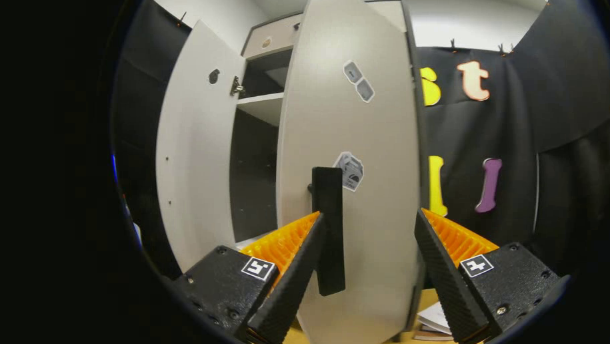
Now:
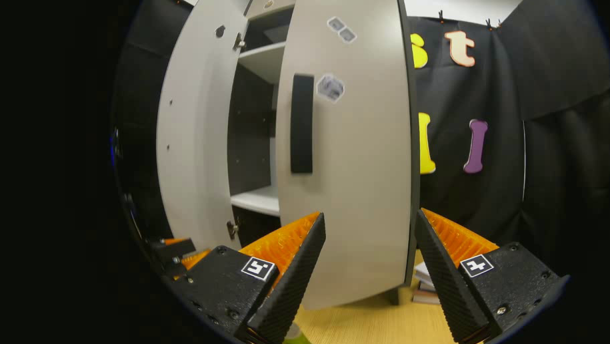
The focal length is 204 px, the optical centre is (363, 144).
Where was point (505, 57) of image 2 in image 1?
[519, 86]
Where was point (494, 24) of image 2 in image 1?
[507, 49]
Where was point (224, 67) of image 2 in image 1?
[221, 114]
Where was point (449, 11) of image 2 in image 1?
[460, 39]
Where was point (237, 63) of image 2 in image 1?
[236, 110]
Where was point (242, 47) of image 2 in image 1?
[240, 92]
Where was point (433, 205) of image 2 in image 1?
hidden
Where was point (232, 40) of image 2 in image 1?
[228, 85]
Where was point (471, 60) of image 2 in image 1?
[485, 93]
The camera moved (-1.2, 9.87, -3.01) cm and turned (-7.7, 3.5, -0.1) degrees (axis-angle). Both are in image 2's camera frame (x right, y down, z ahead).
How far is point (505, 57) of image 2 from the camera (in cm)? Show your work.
In image 1: (519, 86)
Lens distortion: too large to triangulate
Depth ≈ 79.2 cm
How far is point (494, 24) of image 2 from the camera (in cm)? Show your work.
In image 1: (507, 49)
Lens distortion: too large to triangulate
Depth ≈ 79.2 cm
